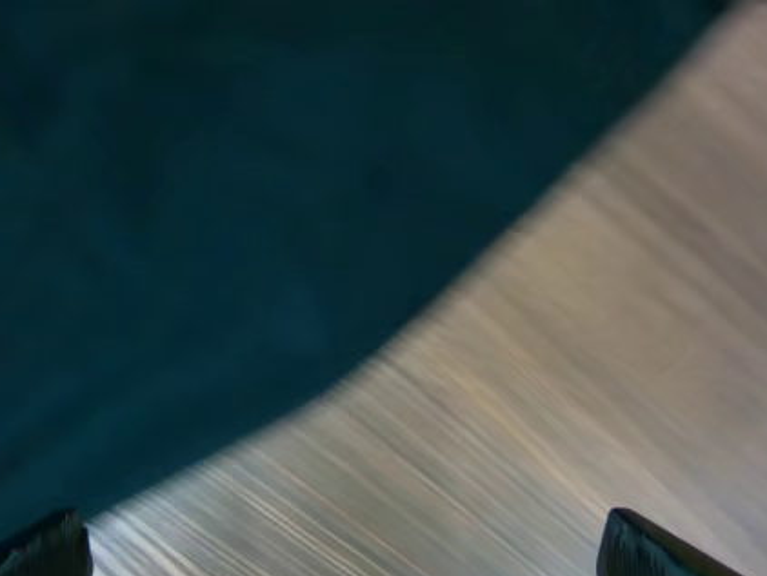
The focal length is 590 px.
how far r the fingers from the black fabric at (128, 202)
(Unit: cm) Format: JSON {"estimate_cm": 18.3}
